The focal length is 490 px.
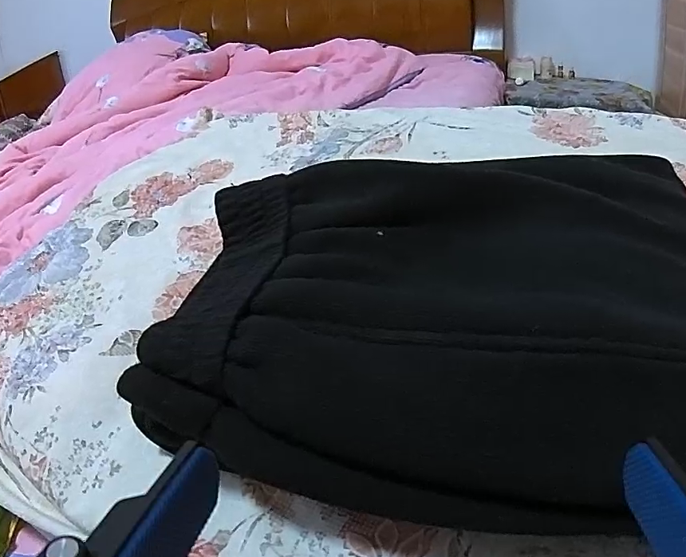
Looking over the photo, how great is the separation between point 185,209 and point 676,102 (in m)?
1.659

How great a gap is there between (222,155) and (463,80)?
911 millimetres

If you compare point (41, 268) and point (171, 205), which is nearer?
point (41, 268)

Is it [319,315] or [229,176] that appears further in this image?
[229,176]

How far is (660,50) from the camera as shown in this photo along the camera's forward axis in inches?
57.28

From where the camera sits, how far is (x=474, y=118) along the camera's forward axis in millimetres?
571

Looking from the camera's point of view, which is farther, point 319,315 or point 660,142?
point 660,142

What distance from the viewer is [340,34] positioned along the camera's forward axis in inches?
68.26

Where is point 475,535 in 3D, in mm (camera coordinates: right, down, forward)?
(51, 104, 174)

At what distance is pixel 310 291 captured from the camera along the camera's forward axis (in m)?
0.212

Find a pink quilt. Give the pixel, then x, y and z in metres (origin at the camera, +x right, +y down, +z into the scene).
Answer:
(170, 119), at (-0.393, -0.352, 1.015)

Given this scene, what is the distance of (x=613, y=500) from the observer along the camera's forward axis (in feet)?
0.416

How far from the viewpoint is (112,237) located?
0.480 metres

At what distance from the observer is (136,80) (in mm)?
1458

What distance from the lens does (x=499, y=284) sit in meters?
0.211

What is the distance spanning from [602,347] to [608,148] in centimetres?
38.6

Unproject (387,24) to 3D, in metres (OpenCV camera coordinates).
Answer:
(0.133, -0.952, 1.664)

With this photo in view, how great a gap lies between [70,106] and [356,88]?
1.100 metres
